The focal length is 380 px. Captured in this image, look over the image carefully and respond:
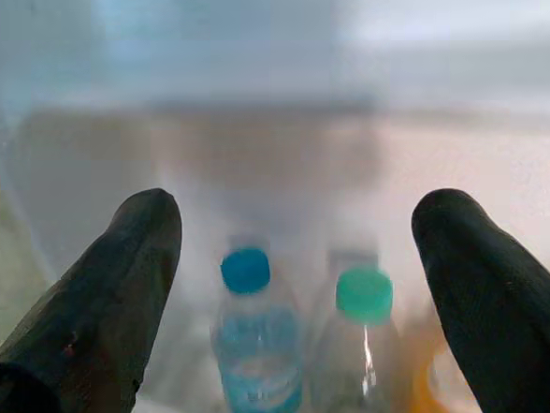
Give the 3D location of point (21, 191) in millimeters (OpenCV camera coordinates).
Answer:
(-123, -7, 179)

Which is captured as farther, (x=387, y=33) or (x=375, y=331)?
(x=375, y=331)

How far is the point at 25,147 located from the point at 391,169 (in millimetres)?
176

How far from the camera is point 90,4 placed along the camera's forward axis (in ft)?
0.60

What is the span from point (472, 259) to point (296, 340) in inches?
7.31

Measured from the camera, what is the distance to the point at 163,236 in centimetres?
8.3

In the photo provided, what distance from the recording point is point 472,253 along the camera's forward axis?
0.246ft

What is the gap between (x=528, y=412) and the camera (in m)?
0.06

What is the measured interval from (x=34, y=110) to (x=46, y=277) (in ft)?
0.30

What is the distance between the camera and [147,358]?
0.07 meters

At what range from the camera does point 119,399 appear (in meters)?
0.07

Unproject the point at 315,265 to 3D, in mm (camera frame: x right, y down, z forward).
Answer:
(25, 36, 232)

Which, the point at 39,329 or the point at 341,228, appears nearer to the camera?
the point at 39,329

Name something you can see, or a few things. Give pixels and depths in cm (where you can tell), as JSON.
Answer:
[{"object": "green-capped bottle", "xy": [359, 356], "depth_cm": 22.3}, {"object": "blue-capped water bottle", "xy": [253, 356]}]

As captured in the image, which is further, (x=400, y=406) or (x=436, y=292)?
(x=400, y=406)

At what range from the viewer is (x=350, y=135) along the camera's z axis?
0.18 metres

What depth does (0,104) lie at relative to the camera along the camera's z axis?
0.524ft

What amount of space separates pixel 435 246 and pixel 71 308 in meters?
0.08
